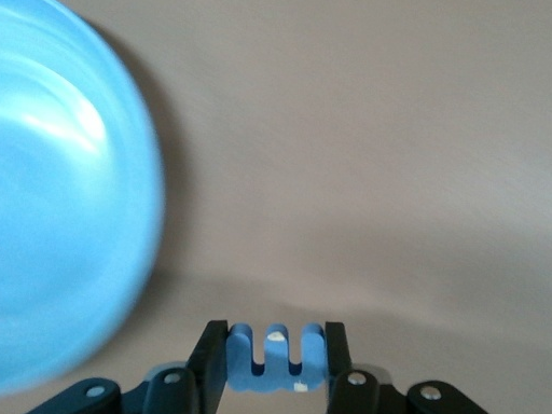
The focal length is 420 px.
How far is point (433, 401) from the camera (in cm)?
10.5
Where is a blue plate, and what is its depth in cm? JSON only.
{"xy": [58, 182], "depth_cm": 20.8}
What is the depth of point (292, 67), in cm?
20.7
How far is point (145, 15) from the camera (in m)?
0.208
